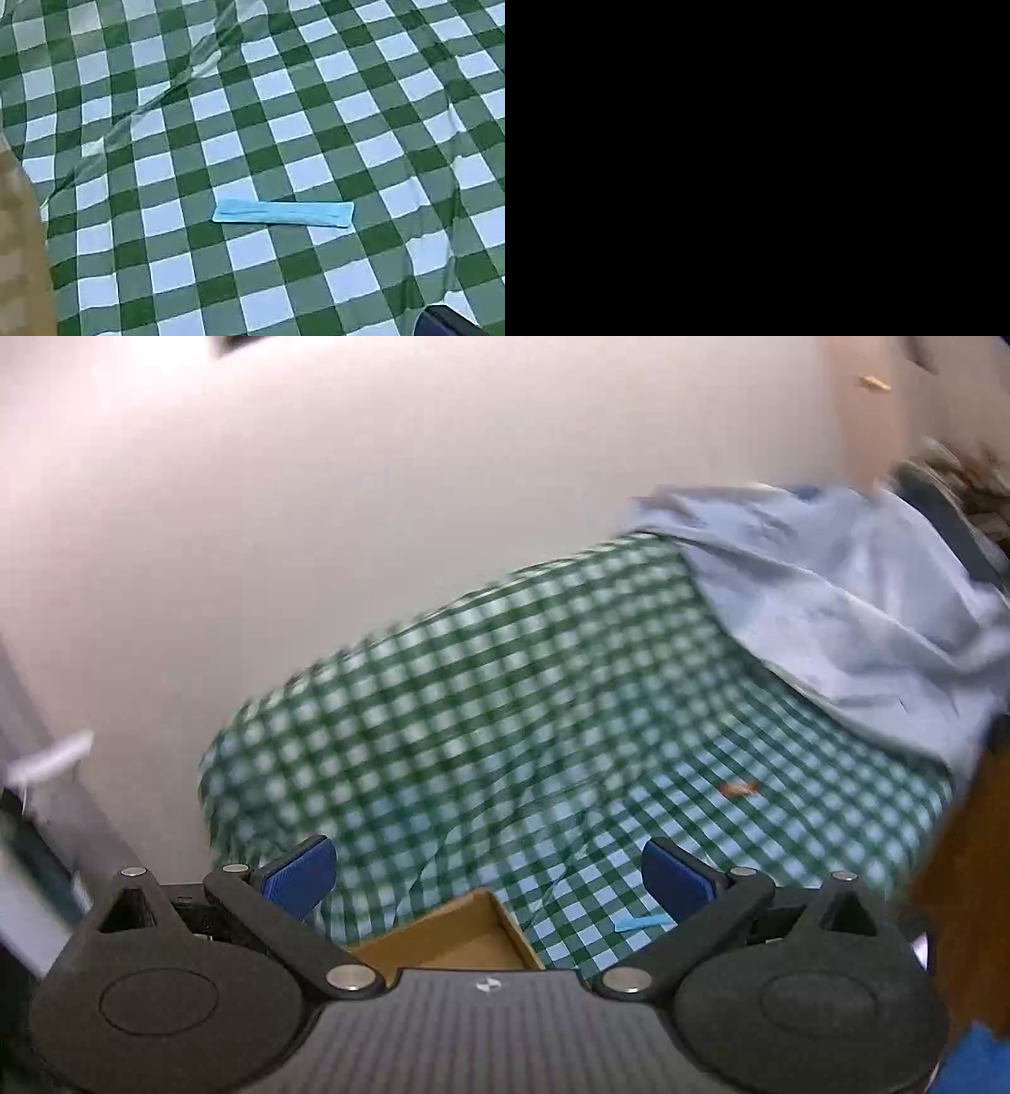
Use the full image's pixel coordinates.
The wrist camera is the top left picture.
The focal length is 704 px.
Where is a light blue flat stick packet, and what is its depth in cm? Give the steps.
Location: (282, 212)
Edge pixels: (214, 210), (353, 216)
Size in pixels = sqrt((353 - 214)**2 + (216 - 210)**2) = 139 px
Physical size ~ 10.8 cm
Depth = focal length * physical size / size in pixels = 704 * 10.8 / 139 = 54.7 cm
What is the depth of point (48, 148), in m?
0.659
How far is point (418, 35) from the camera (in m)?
0.629
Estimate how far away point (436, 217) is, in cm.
47.6
